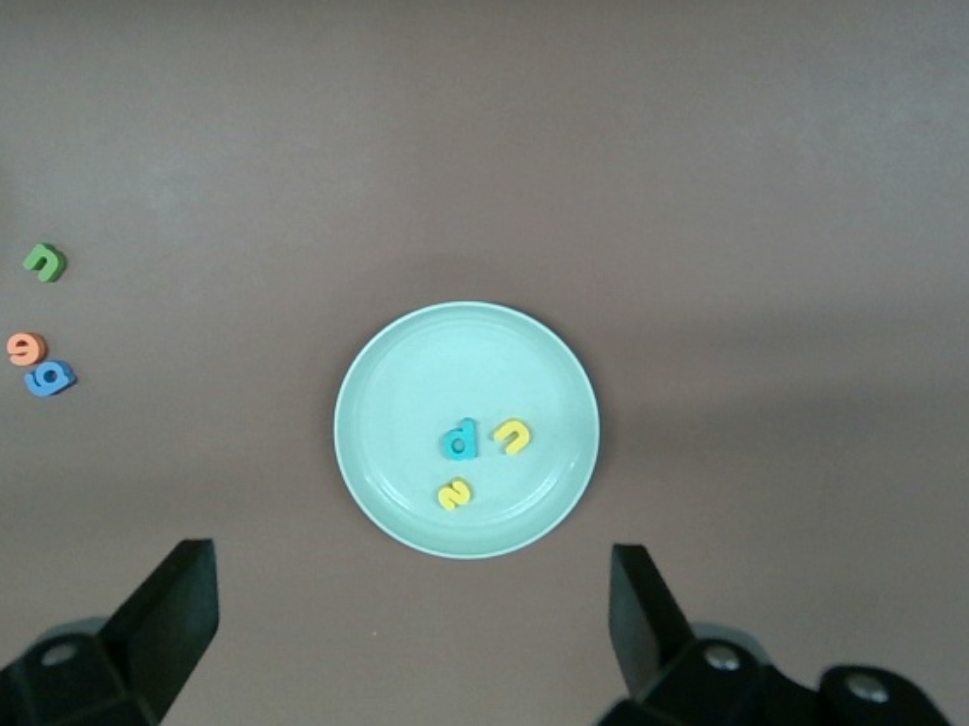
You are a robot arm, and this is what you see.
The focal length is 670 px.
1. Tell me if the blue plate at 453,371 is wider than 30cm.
No.
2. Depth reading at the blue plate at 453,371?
Roughly 51.6cm.
